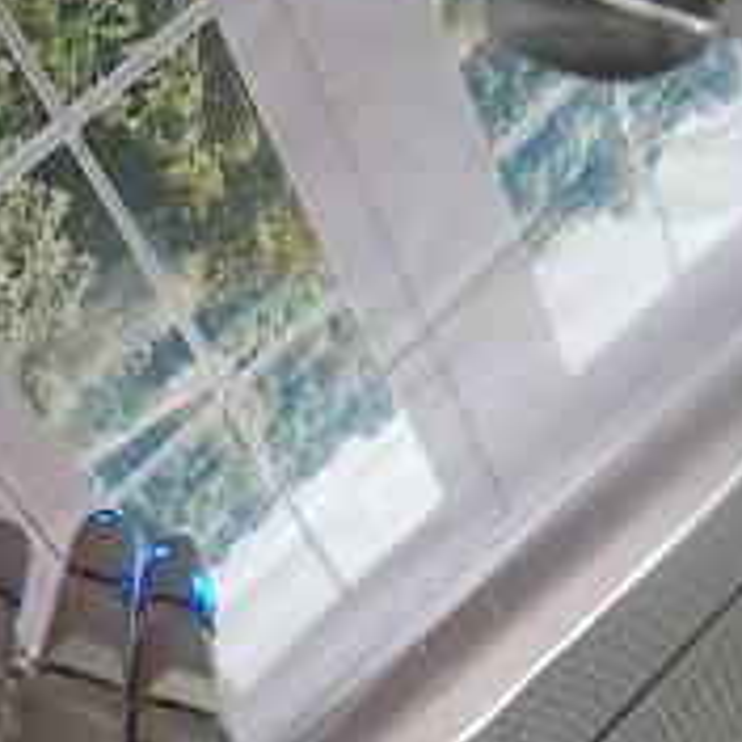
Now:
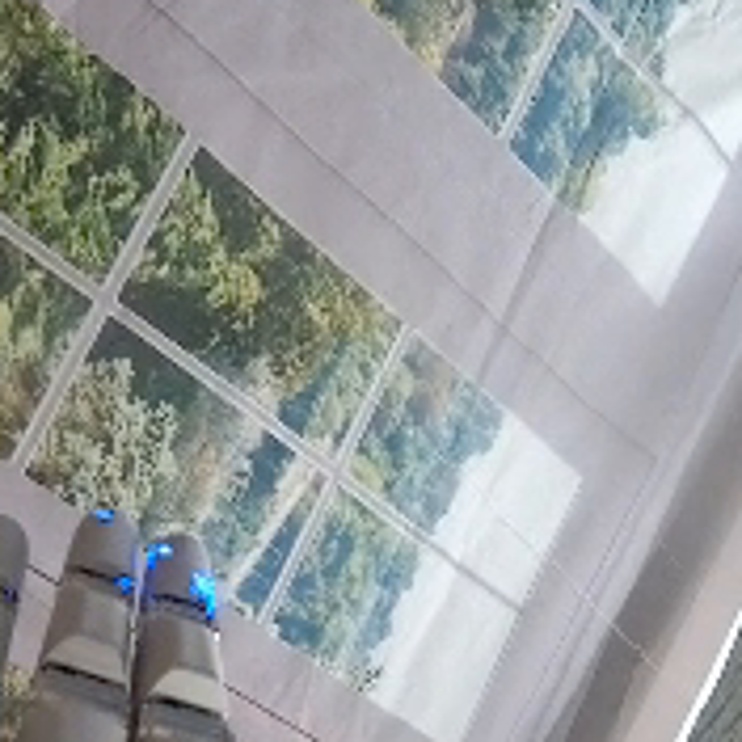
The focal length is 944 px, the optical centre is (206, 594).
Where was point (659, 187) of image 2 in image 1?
[610, 268]
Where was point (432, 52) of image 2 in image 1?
[462, 39]
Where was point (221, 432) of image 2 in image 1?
[133, 307]
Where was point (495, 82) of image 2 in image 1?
[507, 97]
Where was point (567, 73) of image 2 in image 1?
[573, 123]
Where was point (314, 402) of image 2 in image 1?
[231, 320]
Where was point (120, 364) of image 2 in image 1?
[58, 195]
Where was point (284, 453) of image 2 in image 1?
[186, 354]
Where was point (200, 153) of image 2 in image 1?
[210, 25]
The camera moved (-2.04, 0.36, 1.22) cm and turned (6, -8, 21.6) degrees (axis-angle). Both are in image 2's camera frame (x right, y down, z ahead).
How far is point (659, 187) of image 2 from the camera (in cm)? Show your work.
In image 1: (610, 268)
Lens distortion: small, but non-square pixels can throw off triangulation
Estimated depth ≈ 76.2 cm
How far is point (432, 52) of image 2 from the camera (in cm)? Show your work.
In image 1: (462, 39)
Lens distortion: small, but non-square pixels can throw off triangulation
Estimated depth ≈ 67.4 cm
